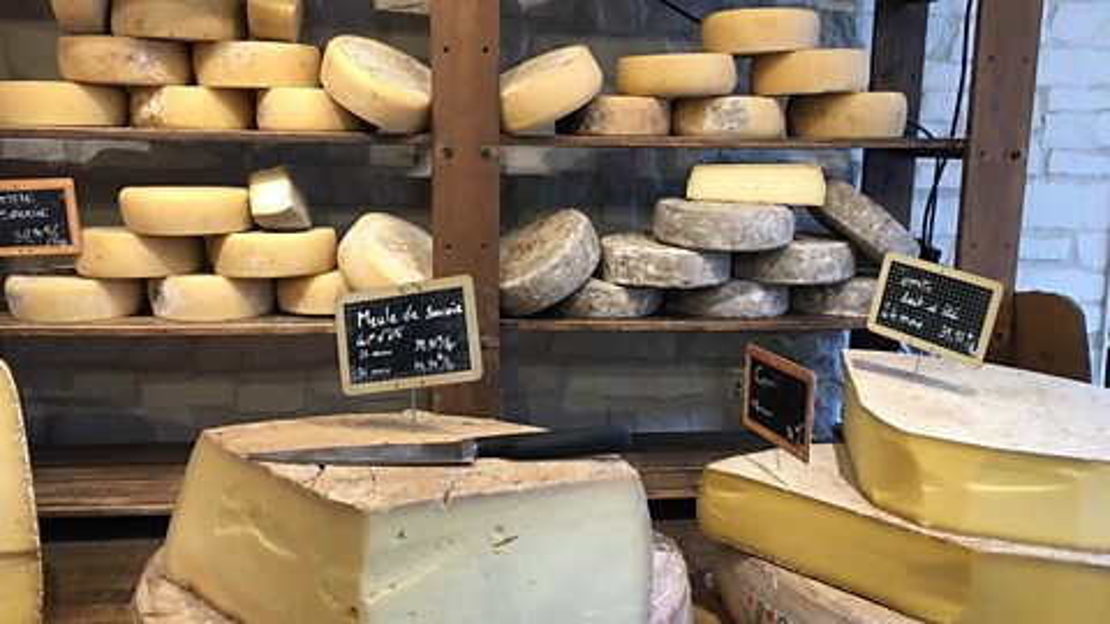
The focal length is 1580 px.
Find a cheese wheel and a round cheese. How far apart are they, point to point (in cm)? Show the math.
Cheese wheel: at (123, 61), depth ≈ 220.2 cm
Round cheese: at (722, 225), depth ≈ 224.0 cm
Gap in the image plane ≈ 86.9 cm
Depth gap = 224.0 − 220.2 = 3.8 cm
Straight-line distance = √(gap in the image plane² + depth gap²) = √(86.9² + 3.8²) = 87.0 cm
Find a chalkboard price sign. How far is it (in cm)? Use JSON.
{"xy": [408, 336], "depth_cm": 185.8}
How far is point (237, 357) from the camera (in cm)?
262.4
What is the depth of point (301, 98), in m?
2.223
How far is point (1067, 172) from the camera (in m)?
2.700
